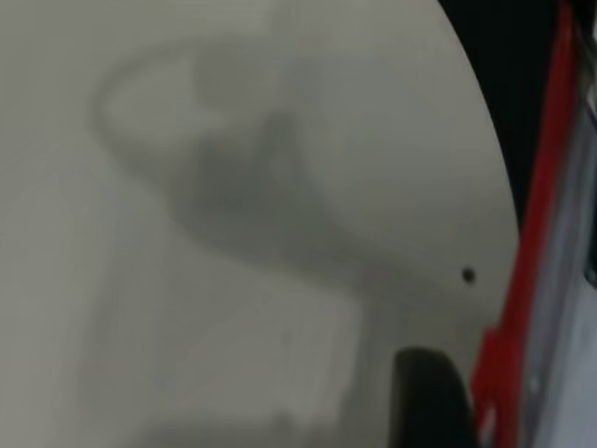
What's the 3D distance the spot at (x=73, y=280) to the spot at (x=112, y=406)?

4.1 cm

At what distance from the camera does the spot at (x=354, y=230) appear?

Maybe 28.8 cm.

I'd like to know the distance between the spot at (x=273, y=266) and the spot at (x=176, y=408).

The distance is about 5.3 cm.

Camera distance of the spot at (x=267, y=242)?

That's 28.5 cm.

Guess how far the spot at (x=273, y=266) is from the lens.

That's 28.3 cm.

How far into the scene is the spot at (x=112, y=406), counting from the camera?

That's 26.6 cm.

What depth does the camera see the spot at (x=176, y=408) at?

26.7 cm or so.

